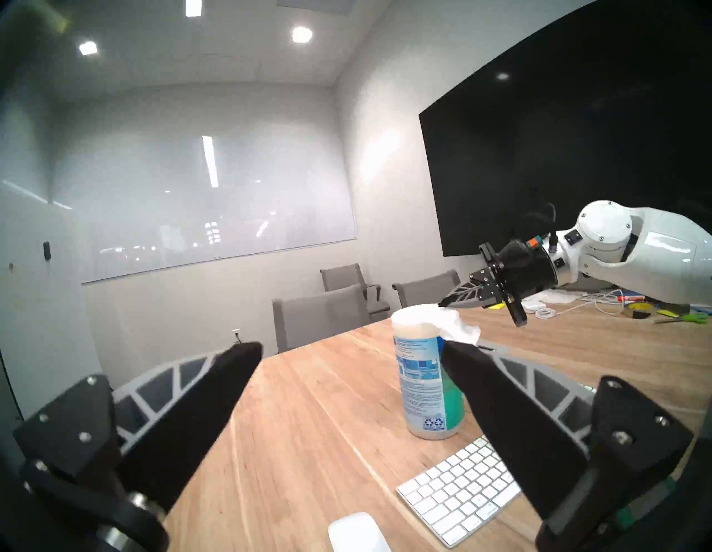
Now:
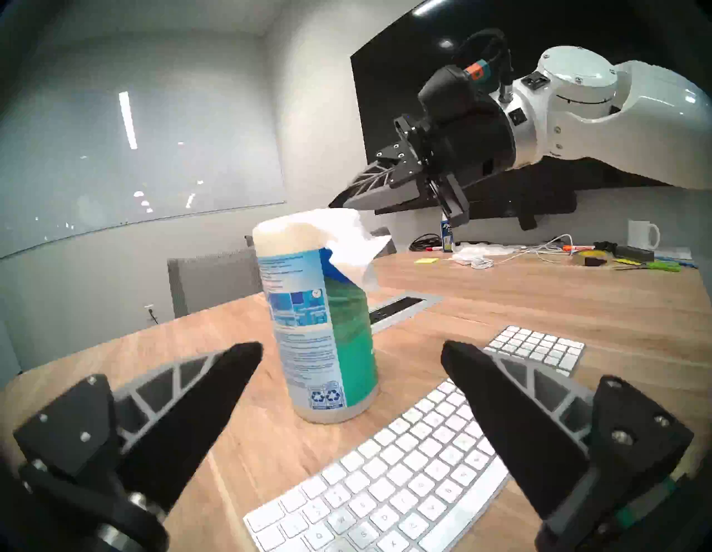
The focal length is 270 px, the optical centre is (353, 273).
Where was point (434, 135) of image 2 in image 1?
[507, 271]
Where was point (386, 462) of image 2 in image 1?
[473, 461]
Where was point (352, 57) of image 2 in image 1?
[420, 115]
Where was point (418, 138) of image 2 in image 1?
[497, 271]
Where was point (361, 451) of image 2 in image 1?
[457, 455]
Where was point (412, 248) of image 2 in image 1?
hidden
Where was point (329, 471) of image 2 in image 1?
[440, 465]
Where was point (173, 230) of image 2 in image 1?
[258, 264]
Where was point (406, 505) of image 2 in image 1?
[485, 483]
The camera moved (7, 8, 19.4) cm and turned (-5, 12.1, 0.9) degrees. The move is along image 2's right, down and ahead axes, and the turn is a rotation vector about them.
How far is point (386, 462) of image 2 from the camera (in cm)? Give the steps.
In image 1: (473, 461)
Lens distortion: too large to triangulate
Depth by eye ≈ 21.0 cm
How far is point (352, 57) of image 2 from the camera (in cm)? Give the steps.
In image 1: (420, 115)
Lens distortion: too large to triangulate
Depth by eye ≈ 144.0 cm
